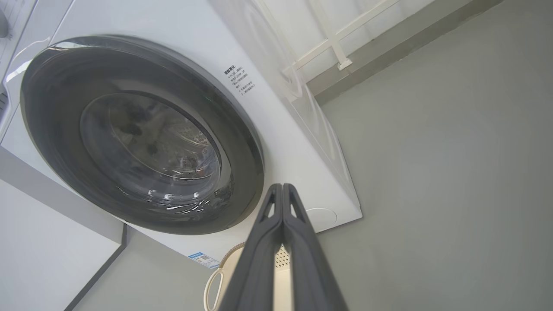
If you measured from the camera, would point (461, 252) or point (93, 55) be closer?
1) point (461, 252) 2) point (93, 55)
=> 2)
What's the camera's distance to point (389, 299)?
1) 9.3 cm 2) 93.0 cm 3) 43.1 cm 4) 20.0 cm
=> 3)
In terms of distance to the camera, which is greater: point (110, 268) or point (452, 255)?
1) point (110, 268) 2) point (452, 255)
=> 1)
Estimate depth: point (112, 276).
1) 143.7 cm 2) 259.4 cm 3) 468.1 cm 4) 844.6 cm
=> 1)
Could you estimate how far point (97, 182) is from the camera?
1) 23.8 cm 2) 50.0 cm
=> 2)
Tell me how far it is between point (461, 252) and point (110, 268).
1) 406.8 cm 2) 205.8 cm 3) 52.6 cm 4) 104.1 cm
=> 2)
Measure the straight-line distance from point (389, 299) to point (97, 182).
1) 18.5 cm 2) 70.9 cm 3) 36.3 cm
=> 2)
